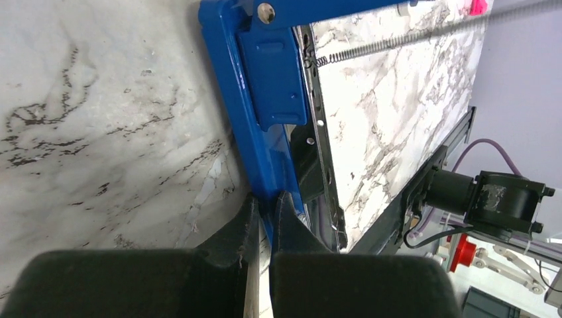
The z-distance from the camera to the stretched spring @ (397, 43) is 9.0 in.
Looking through the camera, the surface at (256, 179) is about 5.2 in away.
In this image, the depth of the silver channel @ (321, 132) is roughly 5.4 in.
